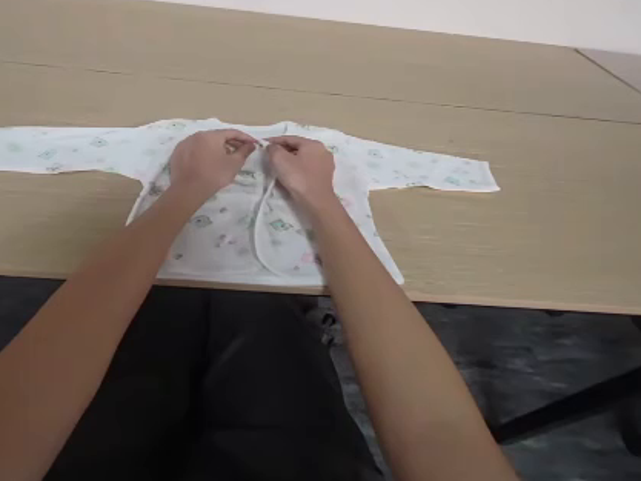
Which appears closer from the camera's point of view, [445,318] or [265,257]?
[265,257]

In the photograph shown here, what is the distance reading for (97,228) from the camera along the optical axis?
1.378ft

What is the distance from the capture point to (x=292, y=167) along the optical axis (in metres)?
0.459

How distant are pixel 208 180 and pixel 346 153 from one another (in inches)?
7.77

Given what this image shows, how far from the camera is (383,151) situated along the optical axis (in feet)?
1.960

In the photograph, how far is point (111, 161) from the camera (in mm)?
474

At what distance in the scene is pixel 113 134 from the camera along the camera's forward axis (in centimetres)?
49.6

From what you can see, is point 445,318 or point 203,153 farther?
point 445,318

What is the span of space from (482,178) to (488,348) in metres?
0.968

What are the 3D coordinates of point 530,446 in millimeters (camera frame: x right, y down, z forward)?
(433, 543, 1313)

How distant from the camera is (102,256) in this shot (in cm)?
33.8

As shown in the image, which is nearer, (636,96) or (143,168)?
(143,168)

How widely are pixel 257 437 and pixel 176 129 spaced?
416 millimetres

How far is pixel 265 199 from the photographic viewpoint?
48.6 centimetres

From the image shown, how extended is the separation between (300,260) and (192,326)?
0.262 metres

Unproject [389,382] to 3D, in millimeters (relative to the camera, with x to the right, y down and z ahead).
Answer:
(41, 113, 368)

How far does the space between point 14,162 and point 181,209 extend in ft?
0.667

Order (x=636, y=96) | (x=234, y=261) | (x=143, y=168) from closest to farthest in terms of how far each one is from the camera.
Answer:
(x=234, y=261), (x=143, y=168), (x=636, y=96)

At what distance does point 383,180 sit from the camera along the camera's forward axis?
21.69 inches

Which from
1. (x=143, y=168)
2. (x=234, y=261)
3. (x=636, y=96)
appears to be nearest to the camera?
(x=234, y=261)

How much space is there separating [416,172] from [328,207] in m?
0.187

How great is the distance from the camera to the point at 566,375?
1.462 meters

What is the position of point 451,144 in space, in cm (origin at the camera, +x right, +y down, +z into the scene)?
(17.9, -16.9, 65.5)
